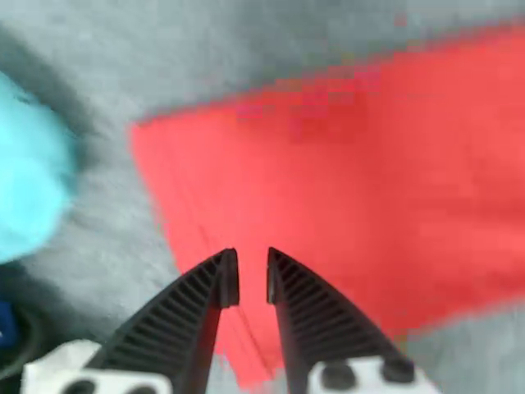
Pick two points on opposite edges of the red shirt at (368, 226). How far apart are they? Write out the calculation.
Actual span ≈ 15.0 cm
Endpoints: (325, 76), (399, 334)
Apparent span = √((399 - 325)² + (334 - 76)²) = 268 px
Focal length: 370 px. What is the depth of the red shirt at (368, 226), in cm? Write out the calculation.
Distance from the camera = focal length · actual span / apparent span = 370 · 15.0 / 268 = 20.7 cm
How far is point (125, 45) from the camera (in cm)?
18.1
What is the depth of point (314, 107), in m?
0.185
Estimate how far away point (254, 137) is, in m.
0.189
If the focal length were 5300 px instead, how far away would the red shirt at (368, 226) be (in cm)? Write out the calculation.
Distance from the camera = focal length · actual span / apparent span = 5300 · 15.0 / 268 = 296.6 cm
